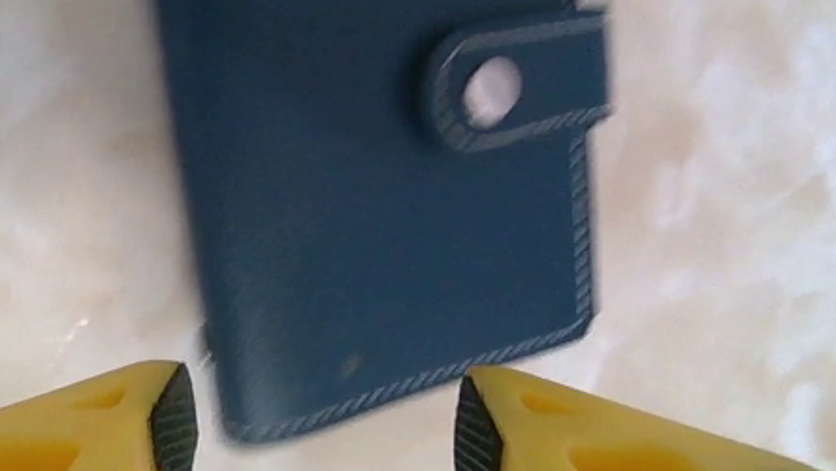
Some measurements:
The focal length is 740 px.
how far forward along the gripper's pointing direction is the navy leather card holder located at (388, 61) relative to the finger tips
Use centimeters. A rough figure will do. -> 4cm more.
Does the navy leather card holder lie on the left-hand or right-hand side of the gripper? -> Going by the photo, right.
For the navy leather card holder, give the up-or-down offset from the gripper's boresight in the wrist image. Use centimeters. A rough figure will do. -> You need 3cm up.
